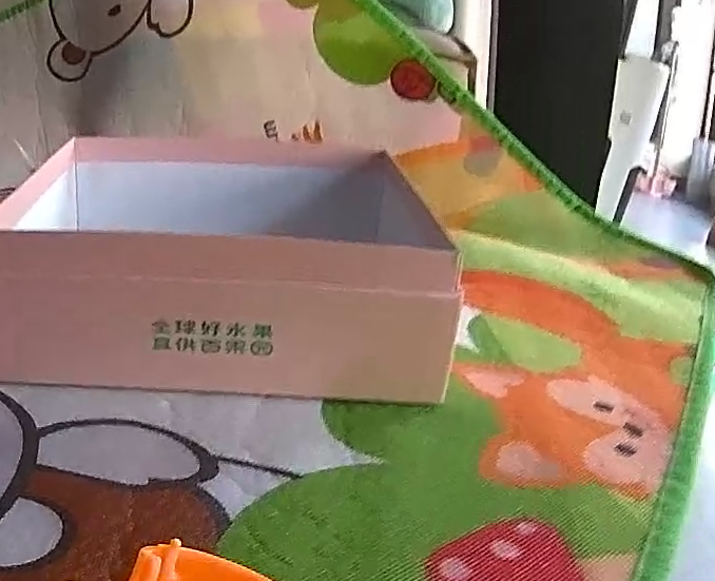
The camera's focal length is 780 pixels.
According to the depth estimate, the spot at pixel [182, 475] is 26.9 centimeters from the camera.
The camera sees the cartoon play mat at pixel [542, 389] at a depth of 36.6 centimeters.
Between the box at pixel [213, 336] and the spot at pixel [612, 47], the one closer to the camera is the box at pixel [213, 336].
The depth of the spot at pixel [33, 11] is 84.2 centimeters.
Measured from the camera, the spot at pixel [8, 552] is 21.7 centimeters away.
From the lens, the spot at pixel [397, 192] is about 45.3 centimeters away.
